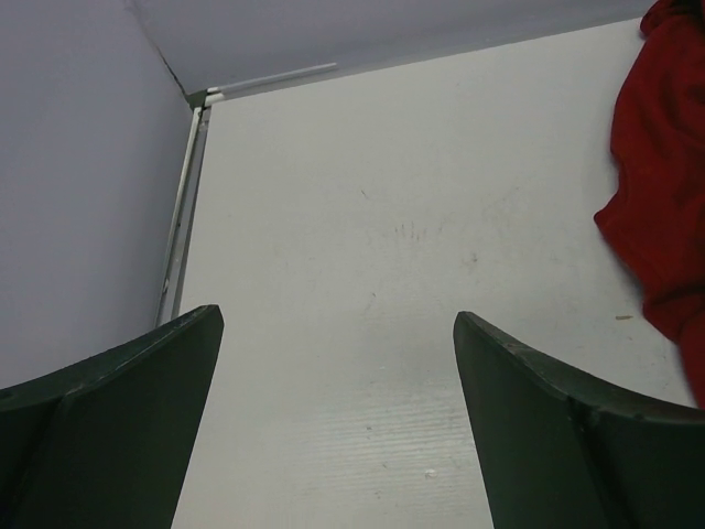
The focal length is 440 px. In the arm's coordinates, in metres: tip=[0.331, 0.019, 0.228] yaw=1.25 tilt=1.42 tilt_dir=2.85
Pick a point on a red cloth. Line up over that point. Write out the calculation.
Red cloth: pixel (652, 223)
Where the gripper would land: (402, 433)
Gap right in the image ≈ 0.214 m
Gap up in the image ≈ 0.152 m
Image right, in the arm's axes = (cos(yaw), sin(yaw)) = (cos(1.25), sin(1.25)) = (0.315, 0.949)
Image up, in the arm's axes = (-sin(yaw), cos(yaw)) = (-0.949, 0.315)
Move = gap right × image right + gap up × image up = 0.214 × (0.315, 0.949) + 0.152 × (-0.949, 0.315) = (-0.077, 0.251) m
Target = tip + move = (0.331, 0.019) + (-0.077, 0.251) = (0.254, 0.270) m
Distance to move = √((-0.077)² + 0.251²) = 0.263 m
Lined up to begin with (within 0.02 m)? 0.263 ≥ 0.02, so no
